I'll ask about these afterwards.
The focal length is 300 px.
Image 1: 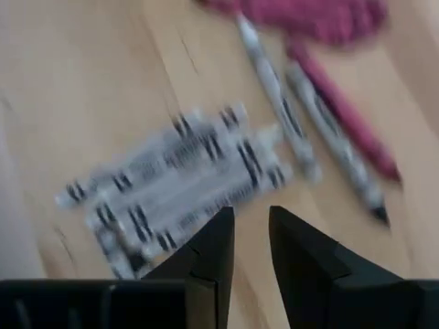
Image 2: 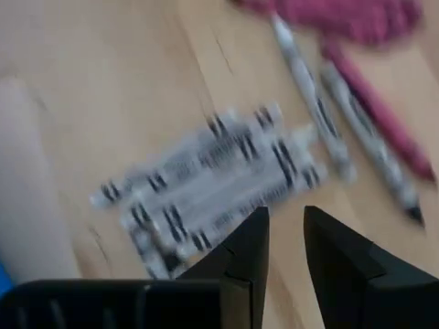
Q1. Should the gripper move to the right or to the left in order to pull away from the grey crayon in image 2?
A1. Left

